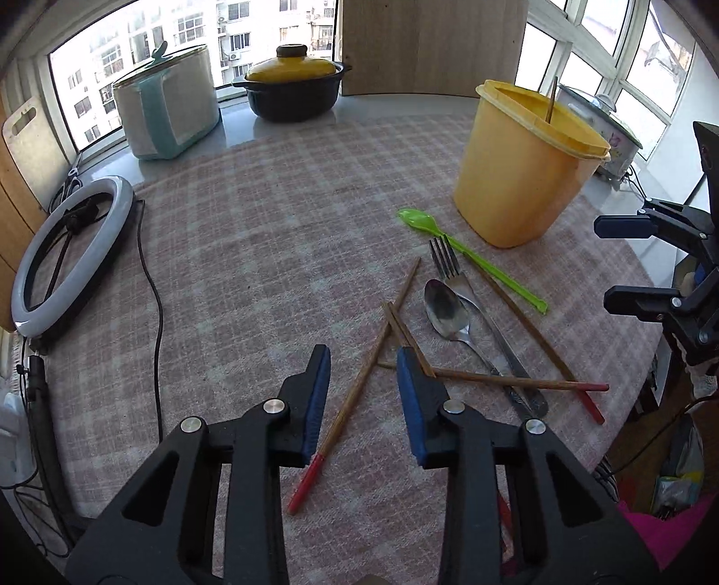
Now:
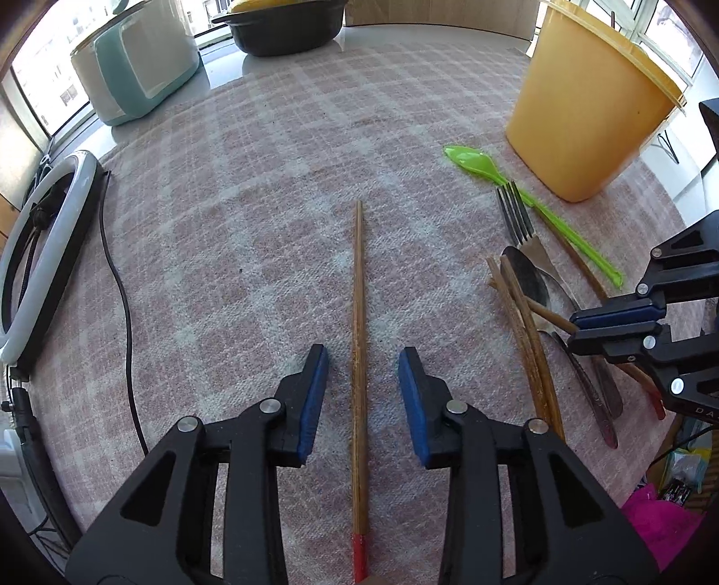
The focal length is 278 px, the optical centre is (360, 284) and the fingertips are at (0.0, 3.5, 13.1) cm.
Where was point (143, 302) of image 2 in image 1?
[173, 301]
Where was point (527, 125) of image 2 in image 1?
[465, 190]
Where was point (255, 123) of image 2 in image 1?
[263, 184]
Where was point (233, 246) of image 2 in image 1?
[244, 271]
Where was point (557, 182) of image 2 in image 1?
[488, 233]
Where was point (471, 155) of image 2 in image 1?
[418, 215]
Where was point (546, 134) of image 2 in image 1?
[478, 197]
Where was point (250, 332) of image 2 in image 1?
[251, 327]
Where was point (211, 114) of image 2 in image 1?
[229, 170]
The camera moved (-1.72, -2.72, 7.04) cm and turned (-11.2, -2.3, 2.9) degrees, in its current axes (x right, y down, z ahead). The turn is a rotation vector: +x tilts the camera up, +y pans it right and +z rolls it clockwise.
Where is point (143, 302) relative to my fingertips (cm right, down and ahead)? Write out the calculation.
Same point in image 1: (173, 301)
Lens distortion: noticeable, but triangulation still works here
Corrected for the turn = (173, 301) rotated by (11.2, 2.3, -2.9) degrees = (188, 256)
Shift in y = 256 − 302 = -46 px
Pixels from centre = 256 − 284 = -28 px
Depth = (focal length × move down − pixels from centre × move ahead) ÷ shift = (278 × (-2.72) − (-28) × 7.04) ÷ (-46) = (-756.16 − (-197.12)) ÷ (-46) = -559.04 ÷ (-46) = 12.2 cm
Right of the camera ≈ -12.4 cm
Down from the camera ≈ 1.0 cm
Offset = (right, down, depth) − fingertips = (-12.4, 1.0, 12.2) − (0.0, 3.5, 13.1) = (-12.4, -2.5, -0.9) cm
Between the fingers? no
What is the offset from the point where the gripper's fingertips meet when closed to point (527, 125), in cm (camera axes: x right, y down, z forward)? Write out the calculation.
Same point in image 1: (465, 190)
Lens distortion: too large to triangulate
Depth by eye ≈ 15.8 cm
Right of the camera ≈ 12.8 cm
Down from the camera ≈ -12.2 cm
Offset = (right, down, depth) − fingertips = (12.8, -12.2, 15.8) − (0.0, 3.5, 13.1) = (12.8, -15.7, 2.7) cm
Between the fingers? no
